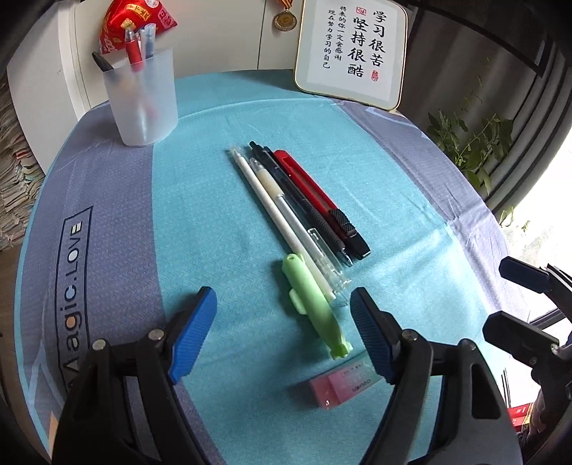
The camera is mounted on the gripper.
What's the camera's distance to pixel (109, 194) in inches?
5.7
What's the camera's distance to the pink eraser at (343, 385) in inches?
3.7
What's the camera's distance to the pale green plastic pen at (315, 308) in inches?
4.4
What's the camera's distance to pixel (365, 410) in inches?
3.6
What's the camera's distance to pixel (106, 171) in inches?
6.2
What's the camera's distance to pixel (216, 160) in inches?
7.1
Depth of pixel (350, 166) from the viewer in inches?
8.0
